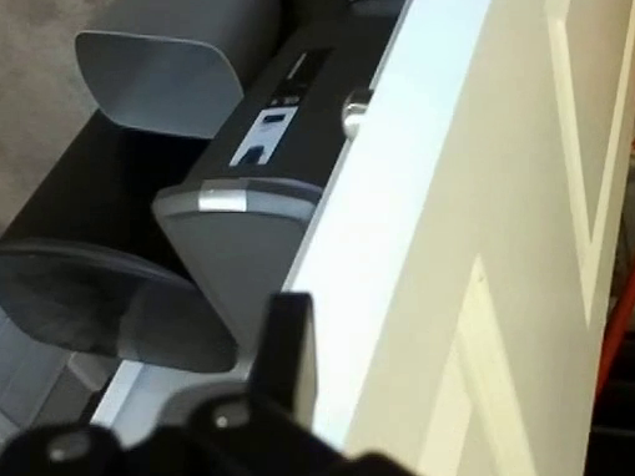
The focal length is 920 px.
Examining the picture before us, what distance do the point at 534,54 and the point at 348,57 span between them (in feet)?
2.760

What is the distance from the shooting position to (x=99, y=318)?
1.466 meters

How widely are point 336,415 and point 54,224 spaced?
3.972 ft

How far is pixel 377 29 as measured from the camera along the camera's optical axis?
4.365 ft

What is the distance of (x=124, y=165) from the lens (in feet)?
4.886

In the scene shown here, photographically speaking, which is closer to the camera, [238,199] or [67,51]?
[238,199]

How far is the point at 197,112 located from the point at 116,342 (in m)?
0.392

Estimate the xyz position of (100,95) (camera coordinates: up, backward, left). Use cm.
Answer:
(22.9, -150.2, 34.4)

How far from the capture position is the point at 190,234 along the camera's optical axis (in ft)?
3.834

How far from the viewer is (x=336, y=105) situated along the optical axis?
118.7cm

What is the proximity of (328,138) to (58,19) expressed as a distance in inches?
34.45

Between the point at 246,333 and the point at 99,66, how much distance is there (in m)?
0.491

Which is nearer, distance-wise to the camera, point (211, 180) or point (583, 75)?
point (583, 75)

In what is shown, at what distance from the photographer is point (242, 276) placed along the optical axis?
1197 mm

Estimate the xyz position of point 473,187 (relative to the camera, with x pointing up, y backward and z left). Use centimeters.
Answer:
(2.0, -36.4, -6.3)

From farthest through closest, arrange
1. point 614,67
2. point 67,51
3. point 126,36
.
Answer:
point 67,51, point 126,36, point 614,67

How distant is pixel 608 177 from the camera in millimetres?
751

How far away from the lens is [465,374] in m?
0.363

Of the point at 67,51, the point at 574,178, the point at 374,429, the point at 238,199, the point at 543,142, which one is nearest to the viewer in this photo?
the point at 374,429

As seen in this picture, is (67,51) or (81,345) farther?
(67,51)

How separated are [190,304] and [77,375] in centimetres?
162.2

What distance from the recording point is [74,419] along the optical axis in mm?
2832

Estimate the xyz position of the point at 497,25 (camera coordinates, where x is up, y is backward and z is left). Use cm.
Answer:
(9.1, -38.8, -7.7)
